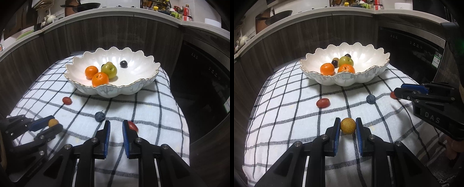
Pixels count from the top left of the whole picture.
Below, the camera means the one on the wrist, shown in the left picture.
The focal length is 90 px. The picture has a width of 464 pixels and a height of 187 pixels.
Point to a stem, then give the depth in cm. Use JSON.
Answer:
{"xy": [102, 111], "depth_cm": 19.4}

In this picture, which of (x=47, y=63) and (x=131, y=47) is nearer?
(x=131, y=47)

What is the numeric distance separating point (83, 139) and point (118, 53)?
33.9 centimetres

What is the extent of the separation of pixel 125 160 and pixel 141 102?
13.8 cm

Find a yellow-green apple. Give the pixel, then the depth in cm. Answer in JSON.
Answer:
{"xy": [109, 70], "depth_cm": 23.9}

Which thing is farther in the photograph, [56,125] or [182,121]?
[182,121]

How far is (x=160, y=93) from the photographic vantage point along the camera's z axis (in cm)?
22.6

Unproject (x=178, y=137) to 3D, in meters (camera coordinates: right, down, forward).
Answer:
(0.128, 0.079, 0.136)

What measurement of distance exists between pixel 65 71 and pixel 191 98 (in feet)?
2.332

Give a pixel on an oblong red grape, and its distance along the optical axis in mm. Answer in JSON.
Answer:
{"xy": [133, 126], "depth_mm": 148}

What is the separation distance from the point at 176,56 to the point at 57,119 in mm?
855

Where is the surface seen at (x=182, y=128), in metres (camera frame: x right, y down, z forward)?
(0.151, 0.067, 0.152)

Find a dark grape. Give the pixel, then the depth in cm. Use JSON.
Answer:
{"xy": [123, 63], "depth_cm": 31.5}

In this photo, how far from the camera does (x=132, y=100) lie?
0.701ft

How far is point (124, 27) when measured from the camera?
0.503m

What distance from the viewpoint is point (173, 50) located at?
1.775 ft

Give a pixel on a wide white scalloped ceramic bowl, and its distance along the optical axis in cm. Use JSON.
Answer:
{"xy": [129, 89], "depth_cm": 17.0}

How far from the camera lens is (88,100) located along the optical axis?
0.719ft

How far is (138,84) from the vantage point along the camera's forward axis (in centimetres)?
16.2

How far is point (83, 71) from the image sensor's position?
11.40 inches

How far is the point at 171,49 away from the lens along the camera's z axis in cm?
53.8

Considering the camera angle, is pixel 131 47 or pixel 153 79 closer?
pixel 153 79
